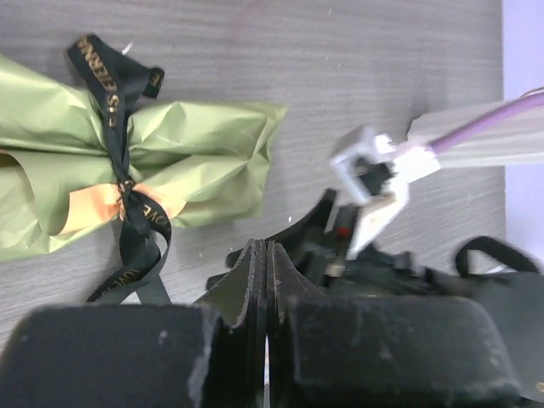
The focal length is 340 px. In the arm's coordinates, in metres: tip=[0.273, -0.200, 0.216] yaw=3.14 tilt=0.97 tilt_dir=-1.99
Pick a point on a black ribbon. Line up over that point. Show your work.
Black ribbon: at (116, 80)
Going straight down, the gripper lands at: (173, 223)
Error right in the image ≈ -0.045 m
Error up in the image ≈ 0.110 m
Image right, in the arm's axes = (cos(yaw), sin(yaw)) = (cos(3.14), sin(3.14)) = (-1.000, 0.002)
Image up, in the arm's axes = (-sin(yaw), cos(yaw)) = (-0.002, -1.000)
Move = error right × image right + error up × image up = -0.045 × (-1.000, 0.002) + 0.110 × (-0.002, -1.000) = (0.045, -0.110) m
New position = tip + move = (0.273, -0.200) + (0.045, -0.110) = (0.318, -0.310) m
Length of the move = √(0.045² + (-0.110)²) = 0.119 m
Lined up before the move (within 0.02 m)? 0.119 ≥ 0.02, so no
